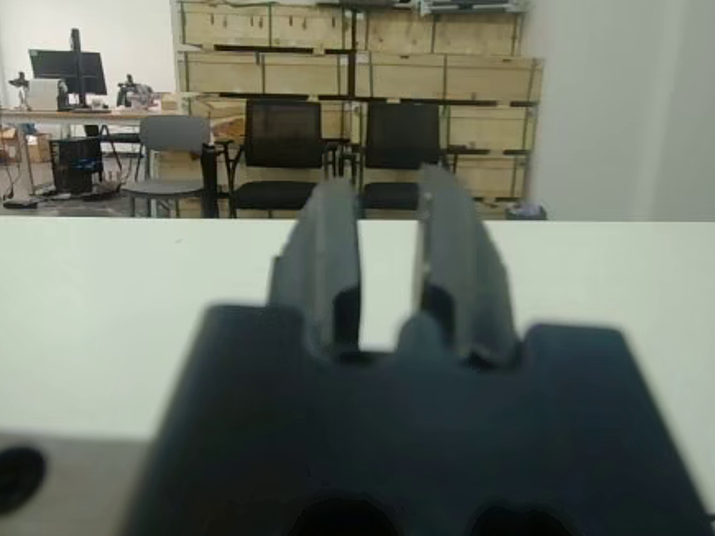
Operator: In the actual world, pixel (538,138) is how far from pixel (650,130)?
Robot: Around 54.2 cm
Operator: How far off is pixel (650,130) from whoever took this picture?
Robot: Around 234.4 cm
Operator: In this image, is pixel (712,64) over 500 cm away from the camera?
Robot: Nope
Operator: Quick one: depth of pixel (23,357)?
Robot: Around 34.4 cm
